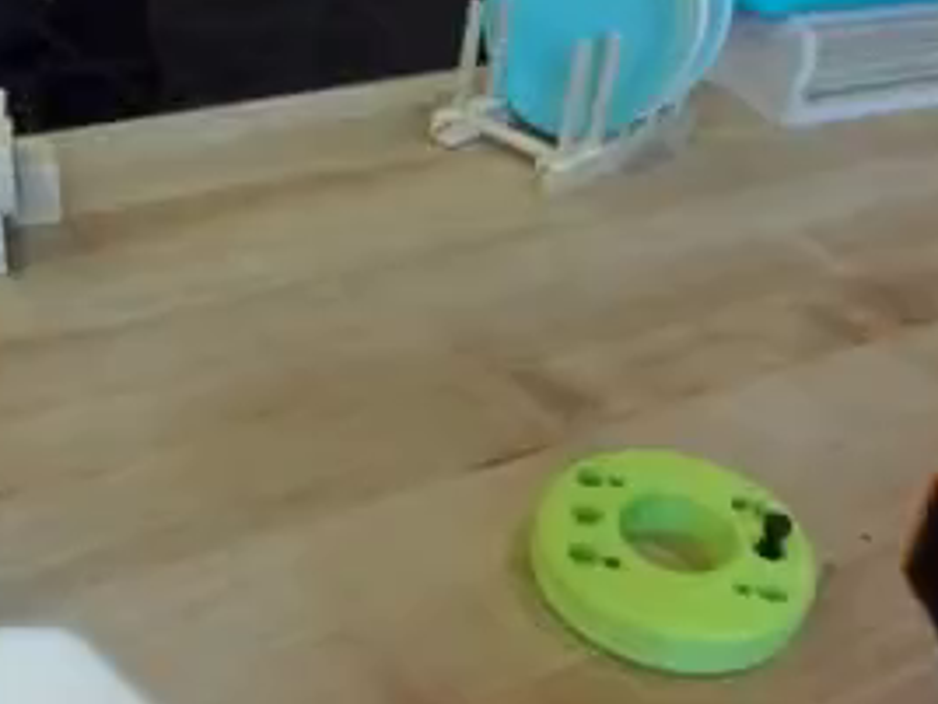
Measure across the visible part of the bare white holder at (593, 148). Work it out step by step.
True size ≈ 6.8 cm
Edge pixels: (542, 175), (587, 39)
Apparent size = √((587 - 542)² + (175 - 39)²) = 143 px
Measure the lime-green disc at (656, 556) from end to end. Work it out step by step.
True size ≈ 8.6 cm
Edge pixels: (538, 517), (807, 607)
Apparent size = √((807 - 538)² + (607 - 517)²) = 284 px
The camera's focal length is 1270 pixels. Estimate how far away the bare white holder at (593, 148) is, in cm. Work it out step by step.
Depth = focal length × true size / apparent size = 1270 × 6.8 / 143 = 60.4 cm
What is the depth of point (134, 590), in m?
0.404
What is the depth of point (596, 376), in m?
0.516
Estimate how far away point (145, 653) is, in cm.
38.3
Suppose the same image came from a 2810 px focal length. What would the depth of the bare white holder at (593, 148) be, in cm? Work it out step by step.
Depth = focal length × true size / apparent size = 2810 × 6.8 / 143 = 133.6 cm
